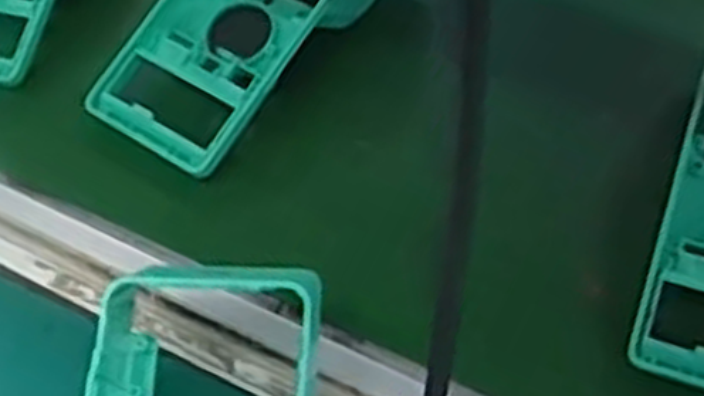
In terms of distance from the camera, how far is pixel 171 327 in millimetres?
475

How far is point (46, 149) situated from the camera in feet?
1.846

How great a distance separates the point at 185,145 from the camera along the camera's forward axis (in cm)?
52.9

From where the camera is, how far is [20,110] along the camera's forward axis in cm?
57.1

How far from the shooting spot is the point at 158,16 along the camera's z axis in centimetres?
56.2

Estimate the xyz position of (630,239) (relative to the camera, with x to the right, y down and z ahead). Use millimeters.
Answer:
(122, 18, 488)

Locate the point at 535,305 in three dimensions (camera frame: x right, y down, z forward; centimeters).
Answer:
(8.3, 4.9, 50.6)

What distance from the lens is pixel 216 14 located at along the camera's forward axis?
1.868 ft

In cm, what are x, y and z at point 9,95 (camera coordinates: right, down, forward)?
(-18.0, -5.4, 57.2)

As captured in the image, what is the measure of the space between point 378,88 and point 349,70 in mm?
19

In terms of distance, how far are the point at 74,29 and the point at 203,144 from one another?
0.414ft

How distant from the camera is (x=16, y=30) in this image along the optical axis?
1.890ft

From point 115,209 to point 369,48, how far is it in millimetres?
155

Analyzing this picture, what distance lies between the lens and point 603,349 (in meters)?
0.485

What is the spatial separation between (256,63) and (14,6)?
0.143m

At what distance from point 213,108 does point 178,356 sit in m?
0.131

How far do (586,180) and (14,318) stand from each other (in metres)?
0.263

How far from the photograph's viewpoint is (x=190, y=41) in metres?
0.559
